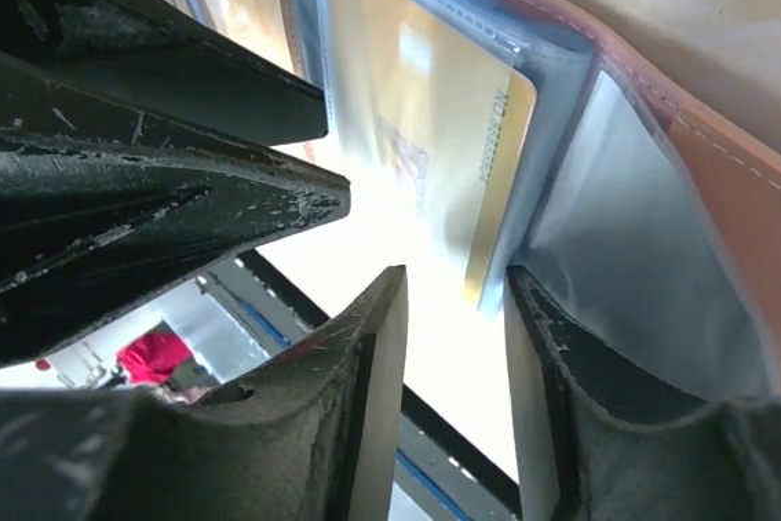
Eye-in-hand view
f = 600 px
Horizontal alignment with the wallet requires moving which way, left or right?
right

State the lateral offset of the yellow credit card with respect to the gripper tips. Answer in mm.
left by 4

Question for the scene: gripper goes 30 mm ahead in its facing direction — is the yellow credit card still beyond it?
no

